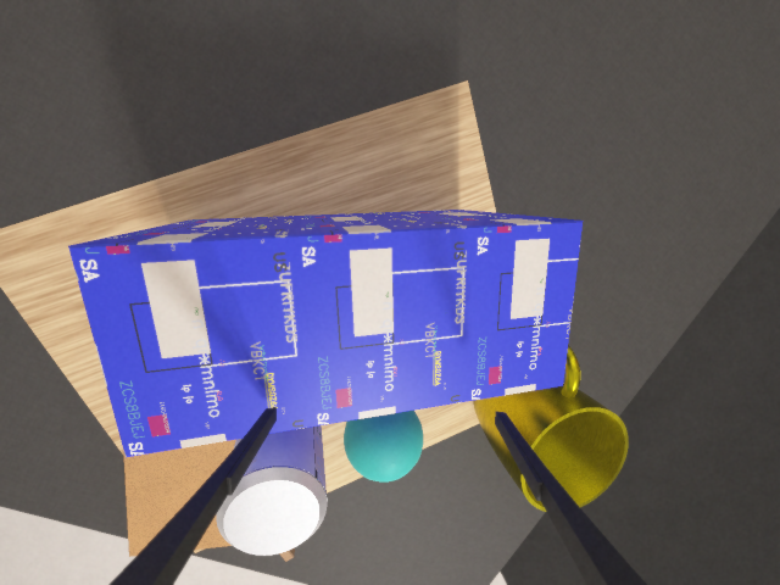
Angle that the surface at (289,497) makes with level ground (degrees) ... 0°
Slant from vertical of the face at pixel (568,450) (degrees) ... 4°
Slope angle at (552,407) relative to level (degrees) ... 89°
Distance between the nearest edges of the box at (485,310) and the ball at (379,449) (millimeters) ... 62 mm
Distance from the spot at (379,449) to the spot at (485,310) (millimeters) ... 156 mm
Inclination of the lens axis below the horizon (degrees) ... 70°
